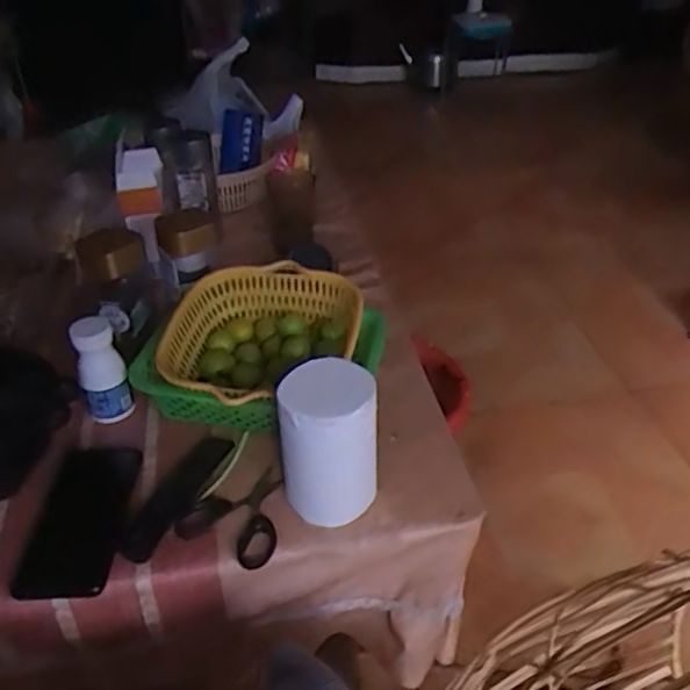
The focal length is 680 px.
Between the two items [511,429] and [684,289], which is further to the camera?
[684,289]

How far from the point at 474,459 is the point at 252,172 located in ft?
2.011

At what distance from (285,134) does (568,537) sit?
863 mm

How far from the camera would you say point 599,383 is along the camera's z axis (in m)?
1.415

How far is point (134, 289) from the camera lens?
0.828 metres

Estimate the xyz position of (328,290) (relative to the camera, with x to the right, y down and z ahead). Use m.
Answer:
(-0.019, -0.061, 0.769)

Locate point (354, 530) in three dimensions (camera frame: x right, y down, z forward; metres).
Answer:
(0.009, 0.166, 0.609)

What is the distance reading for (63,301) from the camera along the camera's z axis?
85.9 centimetres

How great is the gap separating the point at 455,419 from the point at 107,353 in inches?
21.96

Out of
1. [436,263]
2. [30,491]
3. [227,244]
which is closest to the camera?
[30,491]

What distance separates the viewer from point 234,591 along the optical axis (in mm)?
593

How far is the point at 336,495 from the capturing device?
595mm

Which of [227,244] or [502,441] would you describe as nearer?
[227,244]

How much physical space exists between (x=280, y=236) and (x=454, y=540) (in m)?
0.635

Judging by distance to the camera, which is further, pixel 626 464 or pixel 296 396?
pixel 626 464

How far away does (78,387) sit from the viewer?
2.196ft

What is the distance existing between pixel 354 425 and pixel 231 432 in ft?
0.630

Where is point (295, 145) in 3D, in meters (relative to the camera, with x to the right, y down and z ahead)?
(-0.091, -0.368, 1.255)

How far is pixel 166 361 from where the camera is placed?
2.270 feet

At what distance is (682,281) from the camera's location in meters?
1.687

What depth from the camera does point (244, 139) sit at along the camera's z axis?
1.178 meters

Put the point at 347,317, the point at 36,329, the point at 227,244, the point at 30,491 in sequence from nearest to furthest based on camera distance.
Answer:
the point at 30,491 < the point at 347,317 < the point at 36,329 < the point at 227,244

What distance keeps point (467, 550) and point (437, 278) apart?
1070mm
